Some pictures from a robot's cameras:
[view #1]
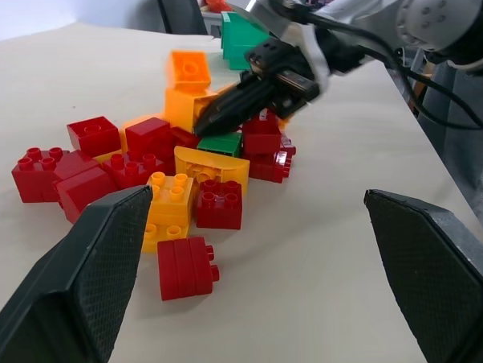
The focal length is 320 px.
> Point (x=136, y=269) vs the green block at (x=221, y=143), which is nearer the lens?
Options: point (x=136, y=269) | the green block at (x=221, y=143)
point (x=136, y=269)
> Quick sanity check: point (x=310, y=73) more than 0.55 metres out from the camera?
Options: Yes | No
No
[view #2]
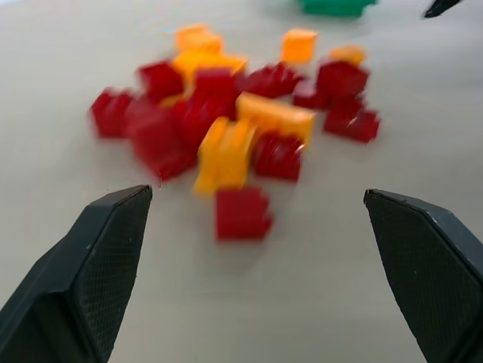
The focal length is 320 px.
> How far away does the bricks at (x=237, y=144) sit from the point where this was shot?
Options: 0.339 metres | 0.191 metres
0.191 metres
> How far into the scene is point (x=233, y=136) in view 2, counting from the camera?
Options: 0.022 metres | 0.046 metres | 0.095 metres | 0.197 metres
0.197 metres
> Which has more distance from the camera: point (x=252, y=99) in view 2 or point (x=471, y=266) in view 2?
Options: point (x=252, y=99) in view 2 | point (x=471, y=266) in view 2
point (x=252, y=99) in view 2
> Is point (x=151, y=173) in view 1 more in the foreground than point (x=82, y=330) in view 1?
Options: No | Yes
No
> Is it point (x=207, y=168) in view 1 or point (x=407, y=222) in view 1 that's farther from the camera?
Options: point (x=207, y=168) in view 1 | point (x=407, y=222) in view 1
point (x=207, y=168) in view 1
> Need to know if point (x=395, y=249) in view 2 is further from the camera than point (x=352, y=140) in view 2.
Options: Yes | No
No
